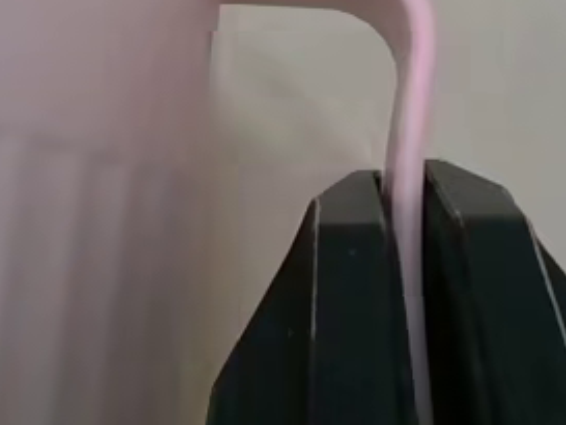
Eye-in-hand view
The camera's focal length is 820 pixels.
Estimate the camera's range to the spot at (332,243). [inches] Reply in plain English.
The distance between the lens and the spot at (332,243) is 2.8 inches.

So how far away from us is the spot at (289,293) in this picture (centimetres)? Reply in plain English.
Relative to the camera, the spot at (289,293) sits at a depth of 7.0 centimetres.

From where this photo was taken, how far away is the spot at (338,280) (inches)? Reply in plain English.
The camera is separated from the spot at (338,280) by 2.7 inches.

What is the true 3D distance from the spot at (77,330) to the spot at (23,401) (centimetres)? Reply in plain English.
A string stretched from the spot at (77,330) to the spot at (23,401) would measure 0.7 centimetres.

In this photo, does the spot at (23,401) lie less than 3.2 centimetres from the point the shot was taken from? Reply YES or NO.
NO

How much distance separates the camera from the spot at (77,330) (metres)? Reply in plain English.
The range from the camera to the spot at (77,330) is 0.078 metres.

